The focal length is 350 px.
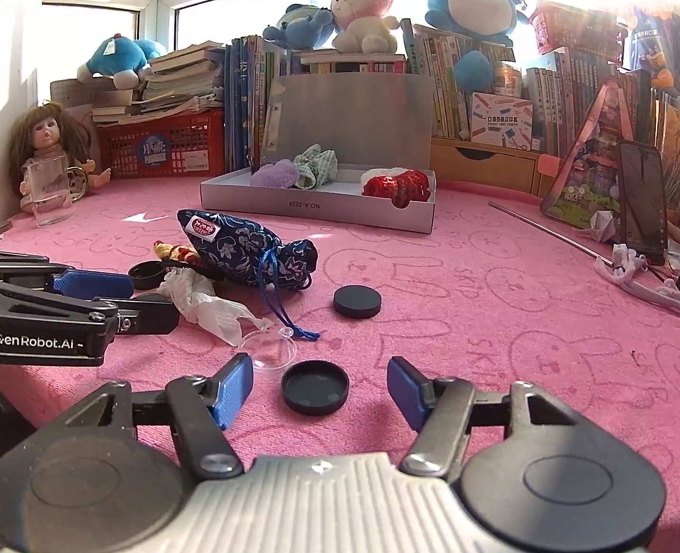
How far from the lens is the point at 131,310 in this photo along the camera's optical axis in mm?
153

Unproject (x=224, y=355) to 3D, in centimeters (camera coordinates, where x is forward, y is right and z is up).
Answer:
(18.8, -6.4, -4.5)

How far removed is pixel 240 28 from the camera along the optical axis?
76.1 cm

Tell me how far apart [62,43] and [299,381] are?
956 millimetres

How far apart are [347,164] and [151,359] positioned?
0.488 m

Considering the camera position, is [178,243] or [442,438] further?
[178,243]

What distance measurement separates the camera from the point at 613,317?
22.8 centimetres

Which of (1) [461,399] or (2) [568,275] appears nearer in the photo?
(1) [461,399]

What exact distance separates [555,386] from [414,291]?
0.420 ft

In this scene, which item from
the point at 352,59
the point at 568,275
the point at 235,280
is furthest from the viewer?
the point at 352,59

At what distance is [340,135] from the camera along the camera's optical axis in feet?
1.984

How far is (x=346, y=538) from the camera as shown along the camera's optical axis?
3.9 centimetres

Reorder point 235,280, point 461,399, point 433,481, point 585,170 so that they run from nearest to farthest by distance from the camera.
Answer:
1. point 433,481
2. point 461,399
3. point 235,280
4. point 585,170

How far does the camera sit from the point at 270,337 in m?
0.206

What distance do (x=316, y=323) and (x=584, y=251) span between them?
35.1cm

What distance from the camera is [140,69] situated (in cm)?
62.1

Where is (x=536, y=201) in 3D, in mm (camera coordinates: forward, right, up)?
(548, 351, 131)

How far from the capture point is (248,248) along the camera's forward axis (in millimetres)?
219

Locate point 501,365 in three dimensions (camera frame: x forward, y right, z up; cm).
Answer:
(18.6, 9.4, -5.2)

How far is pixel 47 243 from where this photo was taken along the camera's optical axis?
341 millimetres

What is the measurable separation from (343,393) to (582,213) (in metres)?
0.487

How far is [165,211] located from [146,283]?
23.7cm

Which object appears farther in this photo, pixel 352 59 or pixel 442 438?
pixel 352 59
